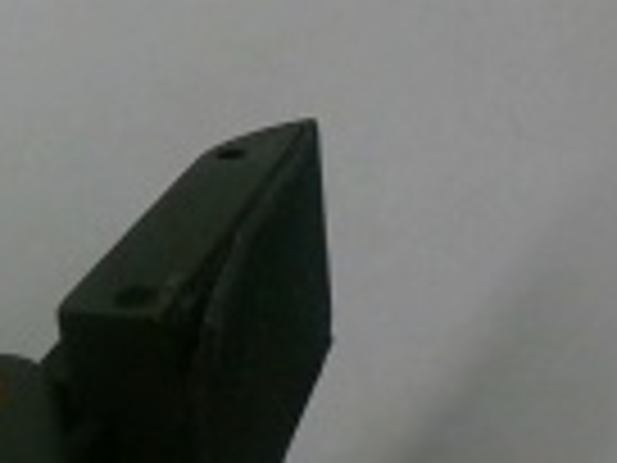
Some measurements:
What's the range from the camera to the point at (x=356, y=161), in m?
0.170
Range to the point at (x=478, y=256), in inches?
6.3
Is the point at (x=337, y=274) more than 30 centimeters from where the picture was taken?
No.
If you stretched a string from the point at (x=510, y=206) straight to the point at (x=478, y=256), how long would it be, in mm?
11
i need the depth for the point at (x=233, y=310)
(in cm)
7.8
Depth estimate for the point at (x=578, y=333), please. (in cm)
15.2
